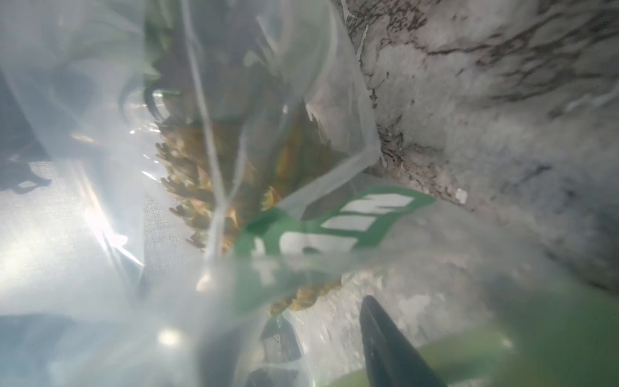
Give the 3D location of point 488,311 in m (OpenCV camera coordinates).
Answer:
(0.072, 0.044, 0.083)

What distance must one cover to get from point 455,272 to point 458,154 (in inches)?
1.87

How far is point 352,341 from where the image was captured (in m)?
0.19

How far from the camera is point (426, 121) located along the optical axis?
0.10m

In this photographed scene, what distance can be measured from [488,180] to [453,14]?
0.06m

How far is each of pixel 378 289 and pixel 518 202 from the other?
0.09 metres

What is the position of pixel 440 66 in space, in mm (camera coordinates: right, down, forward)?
(59, -48, 91)

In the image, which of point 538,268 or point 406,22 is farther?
point 406,22

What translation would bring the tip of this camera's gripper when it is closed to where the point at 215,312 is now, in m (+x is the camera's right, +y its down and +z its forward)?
(-0.050, 0.015, 0.028)

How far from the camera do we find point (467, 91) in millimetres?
82

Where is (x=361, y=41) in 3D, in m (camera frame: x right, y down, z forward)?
(0.038, -0.086, 0.137)

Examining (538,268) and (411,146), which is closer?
(538,268)

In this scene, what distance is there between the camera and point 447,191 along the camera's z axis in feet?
0.31

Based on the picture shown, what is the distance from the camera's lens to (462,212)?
8.9 cm

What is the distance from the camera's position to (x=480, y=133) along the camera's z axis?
8.0 cm

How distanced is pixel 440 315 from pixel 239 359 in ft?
0.88

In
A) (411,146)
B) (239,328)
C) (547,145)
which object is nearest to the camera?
(547,145)

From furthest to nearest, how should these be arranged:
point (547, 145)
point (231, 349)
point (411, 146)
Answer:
point (411, 146)
point (231, 349)
point (547, 145)

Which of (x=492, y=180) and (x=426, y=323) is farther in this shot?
(x=426, y=323)

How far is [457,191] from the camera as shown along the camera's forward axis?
0.09 meters

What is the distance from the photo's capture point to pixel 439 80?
0.302 ft

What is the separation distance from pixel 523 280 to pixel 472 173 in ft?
0.12

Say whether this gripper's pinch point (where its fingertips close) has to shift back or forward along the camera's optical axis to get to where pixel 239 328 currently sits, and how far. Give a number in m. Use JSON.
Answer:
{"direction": "forward", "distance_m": 0.086}

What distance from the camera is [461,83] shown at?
0.276 ft

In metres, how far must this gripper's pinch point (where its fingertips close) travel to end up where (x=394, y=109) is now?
0.10

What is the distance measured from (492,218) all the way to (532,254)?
1.4 centimetres

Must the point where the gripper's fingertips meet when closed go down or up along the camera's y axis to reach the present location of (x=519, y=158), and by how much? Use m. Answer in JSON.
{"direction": "up", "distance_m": 0.060}
